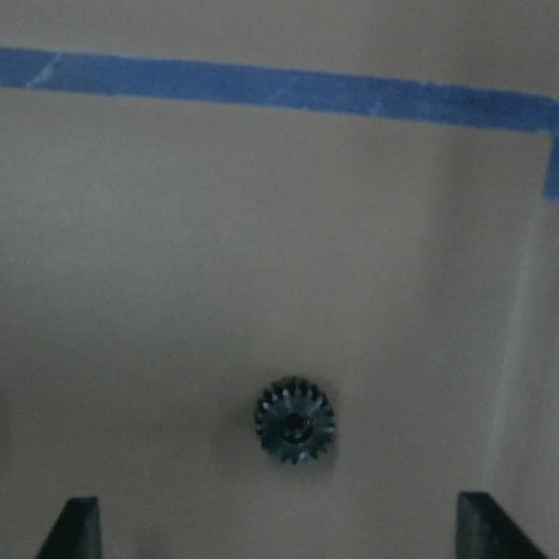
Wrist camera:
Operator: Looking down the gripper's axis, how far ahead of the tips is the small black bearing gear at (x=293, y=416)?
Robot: Around 0.2 in to go.
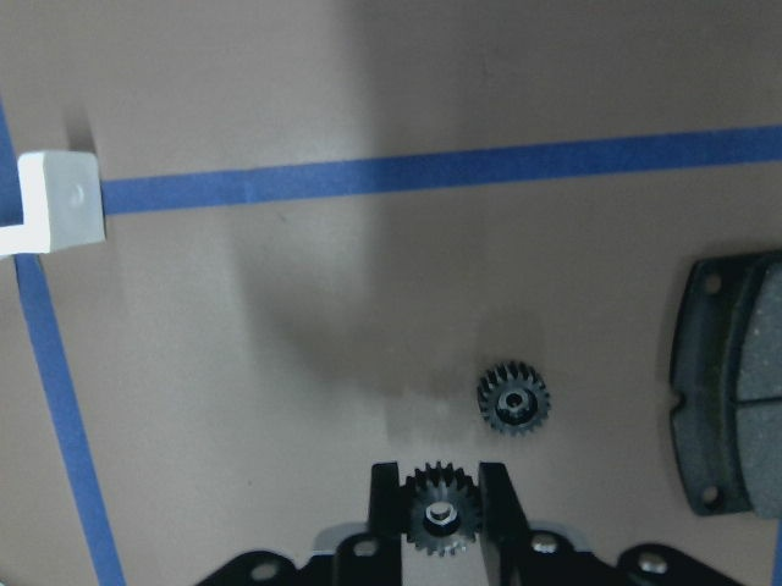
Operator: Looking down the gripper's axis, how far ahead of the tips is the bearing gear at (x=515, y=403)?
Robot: Around 0.8 in to go.
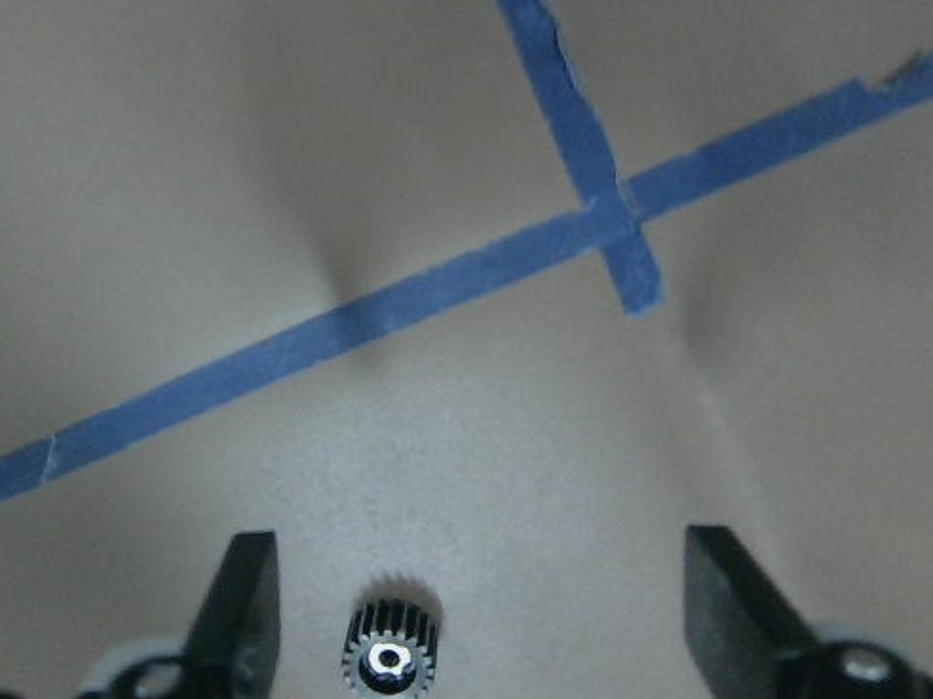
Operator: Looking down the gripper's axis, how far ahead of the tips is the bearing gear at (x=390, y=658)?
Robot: Around 1.7 in to go.
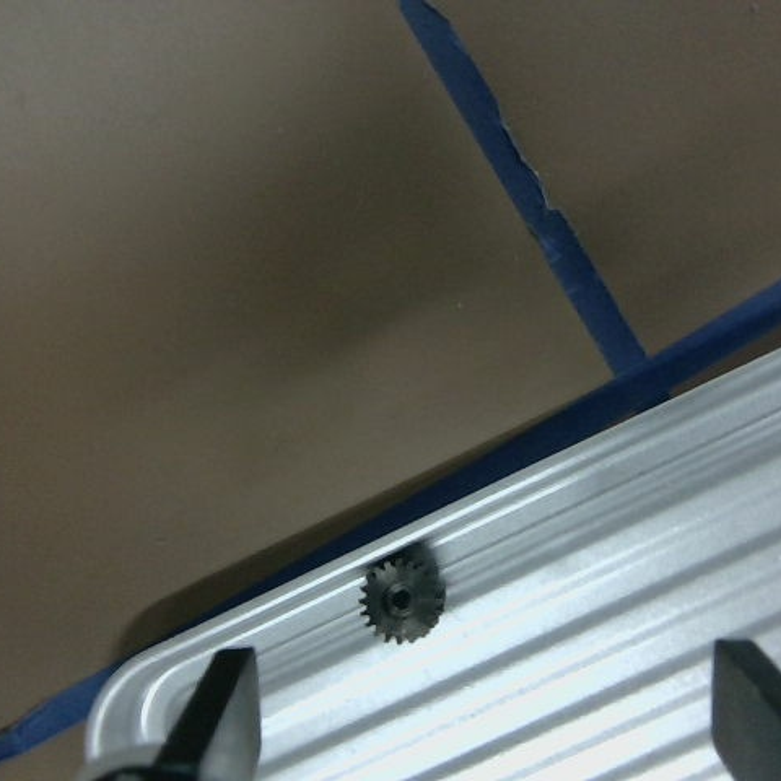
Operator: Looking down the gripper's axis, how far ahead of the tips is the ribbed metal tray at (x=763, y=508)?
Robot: Around 1.7 in to go.
